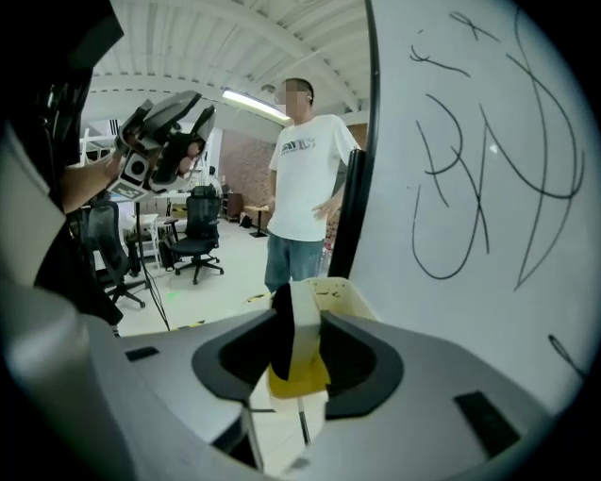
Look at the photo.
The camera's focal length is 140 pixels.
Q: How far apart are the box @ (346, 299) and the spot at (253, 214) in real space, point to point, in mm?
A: 4512 millimeters
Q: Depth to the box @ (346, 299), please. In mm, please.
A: 175 millimeters
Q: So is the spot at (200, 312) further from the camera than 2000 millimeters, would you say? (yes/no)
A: No
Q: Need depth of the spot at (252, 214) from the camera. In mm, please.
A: 4343 millimeters
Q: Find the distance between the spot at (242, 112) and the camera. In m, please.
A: 2.265 meters
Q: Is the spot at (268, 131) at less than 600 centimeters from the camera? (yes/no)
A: Yes
